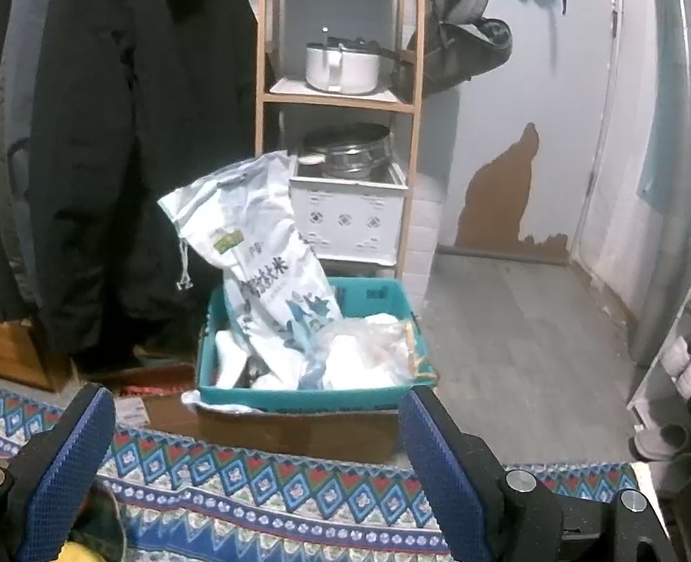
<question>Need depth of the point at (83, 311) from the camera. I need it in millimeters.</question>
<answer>617 mm</answer>
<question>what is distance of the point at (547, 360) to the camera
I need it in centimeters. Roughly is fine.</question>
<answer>126 cm</answer>
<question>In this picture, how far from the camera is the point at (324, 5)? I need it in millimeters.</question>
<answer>883 mm</answer>
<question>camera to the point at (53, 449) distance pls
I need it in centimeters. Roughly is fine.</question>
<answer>7 cm</answer>
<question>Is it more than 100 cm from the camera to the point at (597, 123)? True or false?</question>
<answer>True</answer>
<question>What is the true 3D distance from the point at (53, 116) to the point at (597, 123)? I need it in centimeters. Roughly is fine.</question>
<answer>182 cm</answer>
